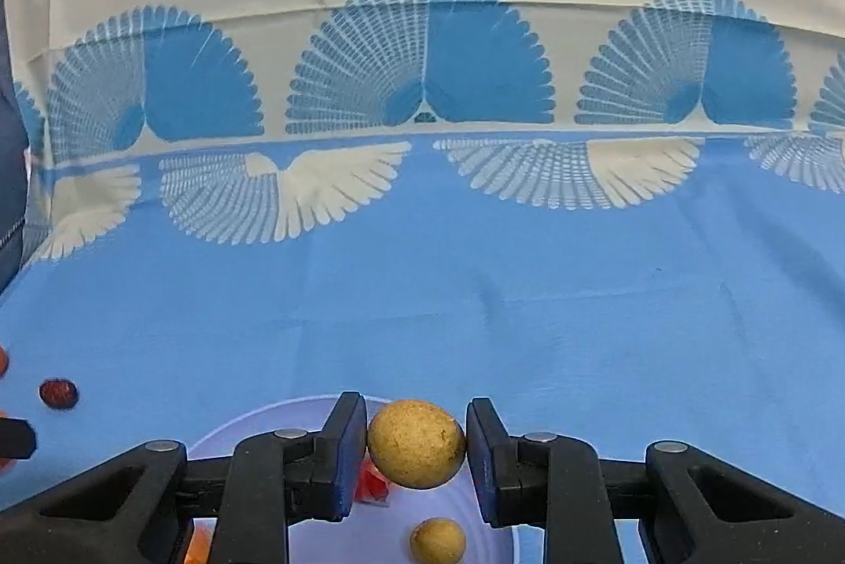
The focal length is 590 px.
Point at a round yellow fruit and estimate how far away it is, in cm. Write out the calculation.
Pixel: (415, 441)
Edge pixels: (416, 399), (416, 488)
Apparent span = 488 - 399 = 89 px
Physical span: about 2.1 cm
Distance from the camera = focal length * physical span / apparent span = 590 * 2.1 / 89 = 13.9 cm
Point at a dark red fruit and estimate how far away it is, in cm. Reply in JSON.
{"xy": [57, 392], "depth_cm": 37.0}
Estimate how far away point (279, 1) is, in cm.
54.5
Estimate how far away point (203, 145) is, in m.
0.611
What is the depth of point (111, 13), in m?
0.538
